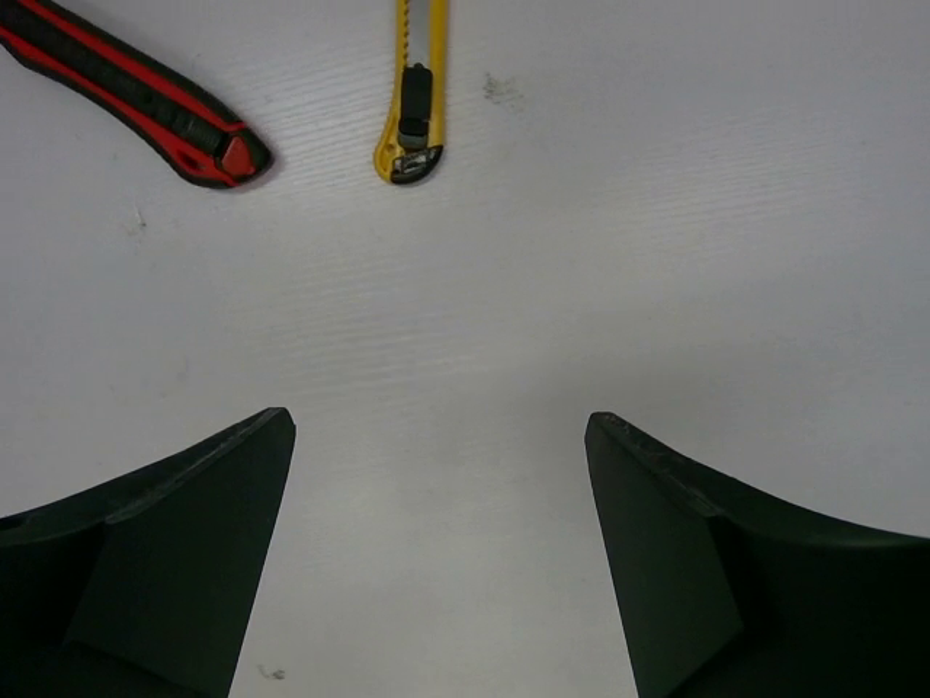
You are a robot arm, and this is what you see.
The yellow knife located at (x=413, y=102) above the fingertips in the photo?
yes
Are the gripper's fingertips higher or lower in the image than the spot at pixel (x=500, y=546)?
higher
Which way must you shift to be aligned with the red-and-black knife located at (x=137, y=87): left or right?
left
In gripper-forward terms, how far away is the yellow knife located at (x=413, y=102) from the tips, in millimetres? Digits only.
176
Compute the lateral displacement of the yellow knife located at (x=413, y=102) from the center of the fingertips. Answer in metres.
0.017 left
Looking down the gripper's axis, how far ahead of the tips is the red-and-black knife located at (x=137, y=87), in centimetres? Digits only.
17.8
